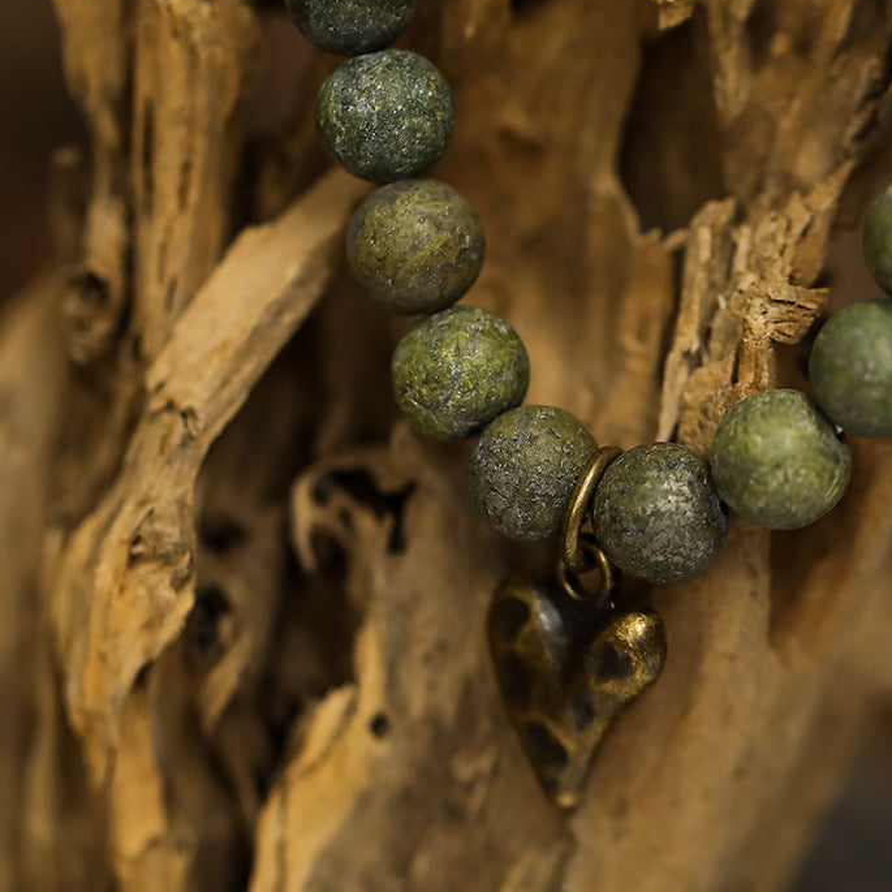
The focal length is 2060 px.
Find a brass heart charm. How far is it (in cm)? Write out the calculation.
Position in the image: (567, 675)
Edges: (556, 584), (574, 805)
Span in the image = √((574 - 556)² + (805 - 584)²) = 222 px
Real span ≈ 1.3 cm
Depth = focal length × real span / span in the image = 2060 × 1.3 / 222 = 12.1 cm
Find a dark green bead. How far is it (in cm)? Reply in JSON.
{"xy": [879, 369], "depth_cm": 11.4}
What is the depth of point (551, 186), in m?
0.135
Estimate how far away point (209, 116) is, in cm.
13.2
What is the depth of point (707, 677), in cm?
12.6
